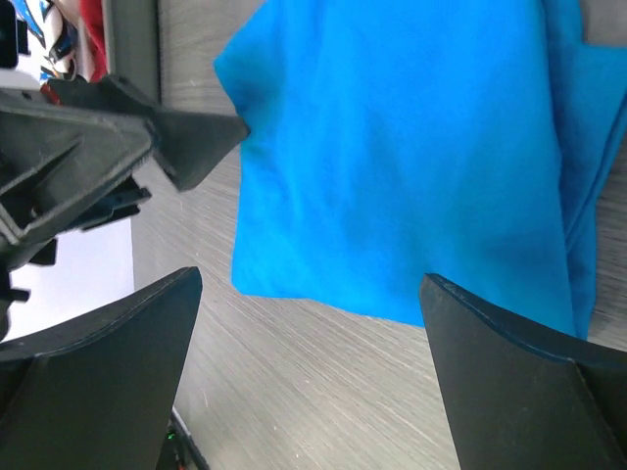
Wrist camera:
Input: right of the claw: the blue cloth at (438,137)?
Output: Yes
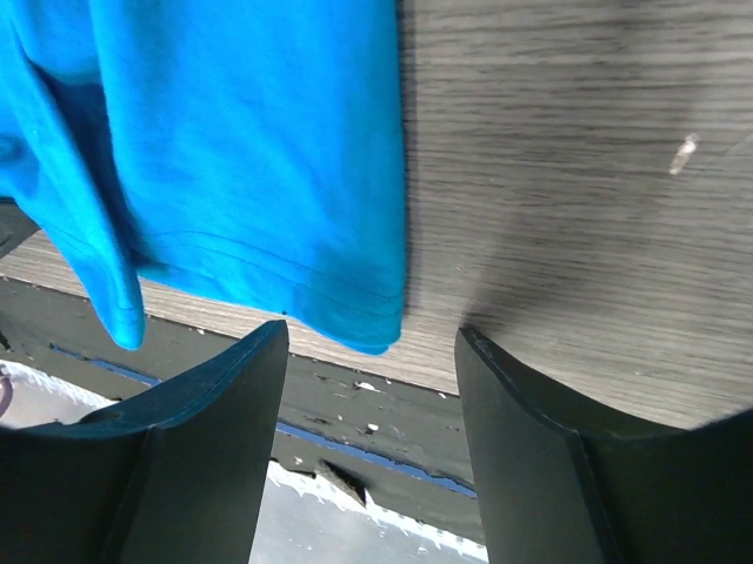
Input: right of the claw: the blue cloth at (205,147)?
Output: No
